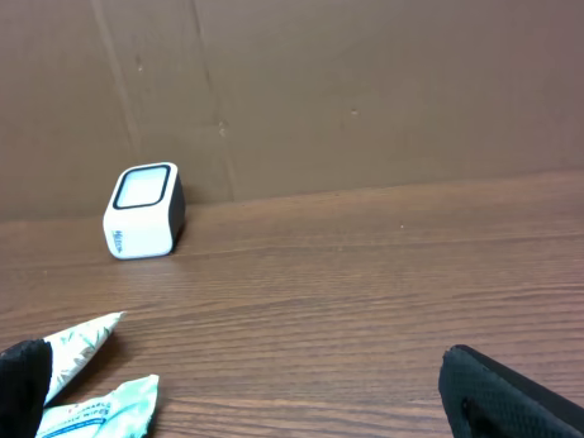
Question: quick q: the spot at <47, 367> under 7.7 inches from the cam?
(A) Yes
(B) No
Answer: A

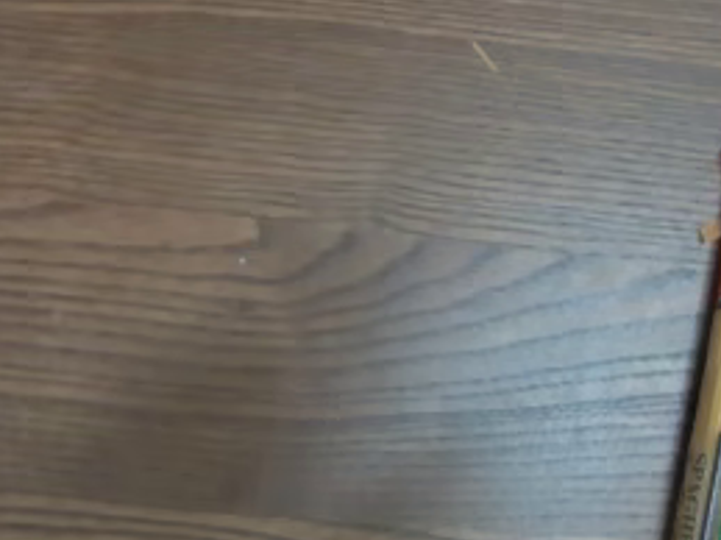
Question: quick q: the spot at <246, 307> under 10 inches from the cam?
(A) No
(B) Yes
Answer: A

